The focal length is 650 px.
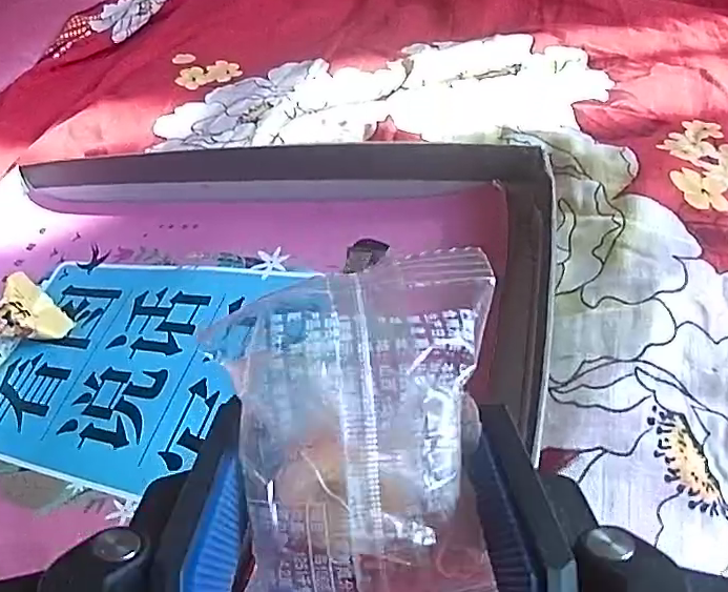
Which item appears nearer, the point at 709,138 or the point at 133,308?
the point at 133,308

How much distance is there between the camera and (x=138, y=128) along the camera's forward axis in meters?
0.409

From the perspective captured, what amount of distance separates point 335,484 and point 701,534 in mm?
135

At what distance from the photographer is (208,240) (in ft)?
0.989

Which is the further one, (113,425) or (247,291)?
(247,291)

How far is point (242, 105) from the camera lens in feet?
1.338

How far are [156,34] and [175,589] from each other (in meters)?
0.538

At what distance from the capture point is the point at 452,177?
280 mm

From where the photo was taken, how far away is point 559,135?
12.27 inches

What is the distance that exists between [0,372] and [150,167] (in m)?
0.132

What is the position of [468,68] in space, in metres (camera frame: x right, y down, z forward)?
(0.068, -0.147, 0.397)

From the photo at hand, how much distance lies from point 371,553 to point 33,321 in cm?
22.1

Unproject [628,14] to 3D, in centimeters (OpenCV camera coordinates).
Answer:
(20.7, -21.6, 43.7)

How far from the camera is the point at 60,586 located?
6.9 cm

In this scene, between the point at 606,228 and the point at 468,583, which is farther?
the point at 606,228

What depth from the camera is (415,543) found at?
0.100 meters

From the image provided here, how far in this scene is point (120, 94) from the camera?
433 mm
